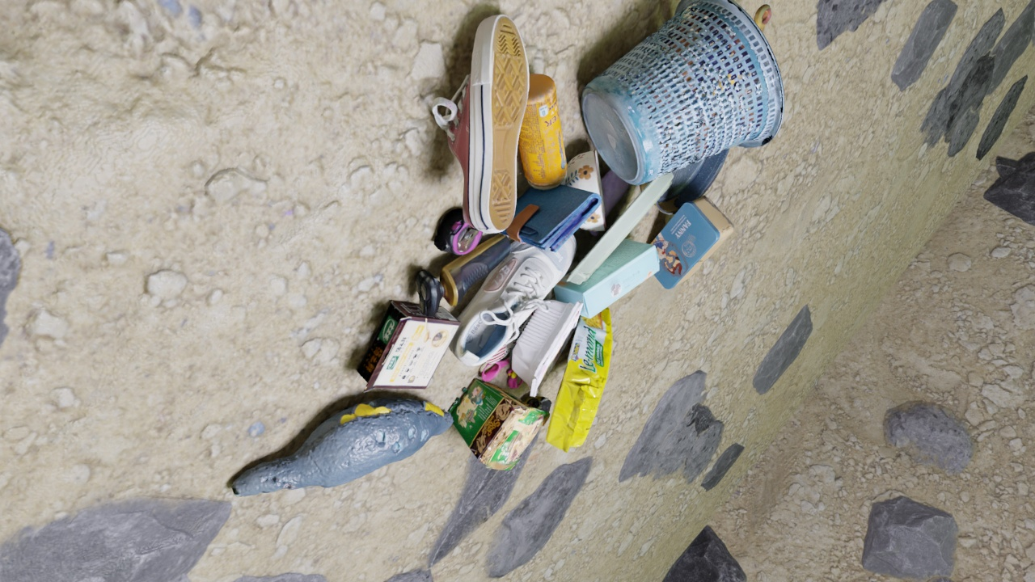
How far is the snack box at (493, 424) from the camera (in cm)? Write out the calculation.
Edge pixels: (540, 396), (488, 468)
True size ~ 14.2 cm
Size in pixels = sqrt((540 - 488)**2 + (468 - 396)**2) = 89 px
Focal length ~ 740 px
Distance = focal length * true size / size in pixels = 740 * 14.2 / 89 = 118.1 cm
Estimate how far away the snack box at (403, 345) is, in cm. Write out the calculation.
Edge pixels: (412, 302), (369, 389)
True size ~ 13.0 cm
Size in pixels = sqrt((412 - 369)**2 + (389 - 302)**2) = 97 px
Distance = focal length * true size / size in pixels = 740 * 13.0 / 97 = 99.2 cm
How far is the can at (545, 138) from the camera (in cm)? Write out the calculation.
Edge pixels: (531, 73), (548, 189)
True size ~ 14.8 cm
Size in pixels = sqrt((548 - 531)**2 + (189 - 73)**2) = 117 px
Distance = focal length * true size / size in pixels = 740 * 14.8 / 117 = 93.6 cm
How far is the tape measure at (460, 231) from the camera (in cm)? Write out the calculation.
Edge pixels: (441, 216), (470, 252)
True size ~ 5.9 cm
Size in pixels = sqrt((470 - 441)**2 + (252 - 216)**2) = 46 px
Distance = focal length * true size / size in pixels = 740 * 5.9 / 46 = 94.9 cm
